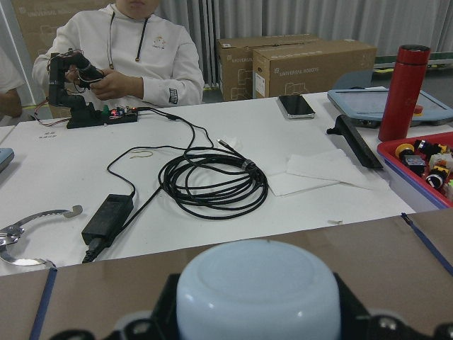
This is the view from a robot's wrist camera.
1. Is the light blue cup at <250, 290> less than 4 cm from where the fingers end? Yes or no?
no
